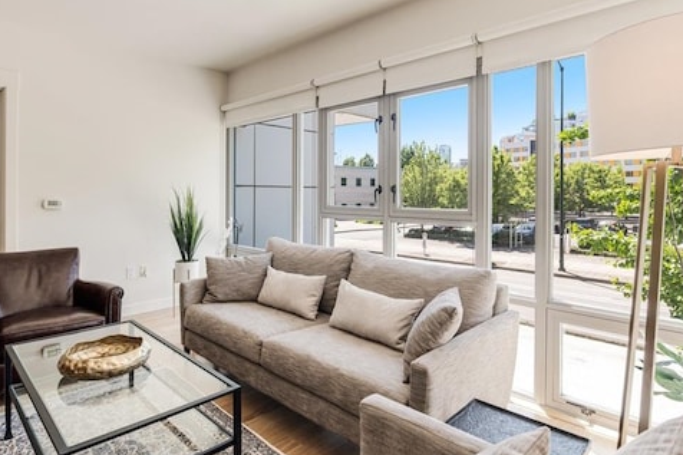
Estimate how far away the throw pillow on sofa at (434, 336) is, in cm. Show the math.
Endpoints: (458, 288), (404, 382)
Real size: about 44.7 cm
Apparent size = sqrt((458 - 404)^2 + (382 - 288)^2) = 108 px
Focal length: about 430 px
Distance = focal length * real size / apparent size = 430 * 44.7 / 108 = 178.0 cm
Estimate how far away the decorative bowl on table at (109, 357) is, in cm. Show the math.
Endpoints: (57, 368), (149, 347)
Real size: about 39.7 cm
Apparent size = sqrt((149 - 57)^2 + (368 - 347)^2) = 94 px
Distance = focal length * real size / apparent size = 430 * 39.7 / 94 = 181.6 cm
